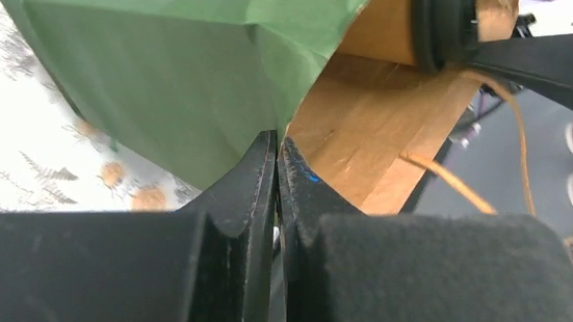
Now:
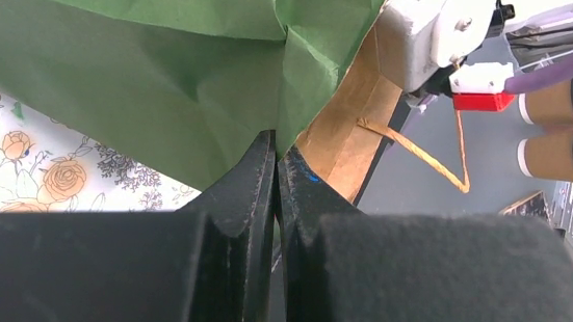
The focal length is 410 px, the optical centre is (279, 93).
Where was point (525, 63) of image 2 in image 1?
hidden
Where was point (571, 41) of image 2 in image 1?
out of view
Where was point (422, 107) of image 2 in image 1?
[464, 142]
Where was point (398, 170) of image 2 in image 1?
[442, 203]
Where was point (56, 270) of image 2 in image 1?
on the gripper
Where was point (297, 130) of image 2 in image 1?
moved
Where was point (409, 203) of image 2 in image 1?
hidden
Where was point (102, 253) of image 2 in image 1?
on the gripper
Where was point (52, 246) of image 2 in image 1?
on the gripper
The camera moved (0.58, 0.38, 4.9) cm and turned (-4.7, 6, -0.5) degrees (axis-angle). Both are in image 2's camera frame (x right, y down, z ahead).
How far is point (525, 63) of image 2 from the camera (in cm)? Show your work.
In image 1: hidden, so can't triangulate
Depth: about 73.1 cm
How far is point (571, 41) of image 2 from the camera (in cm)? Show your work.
In image 1: out of view, so can't triangulate
Depth: about 71.2 cm
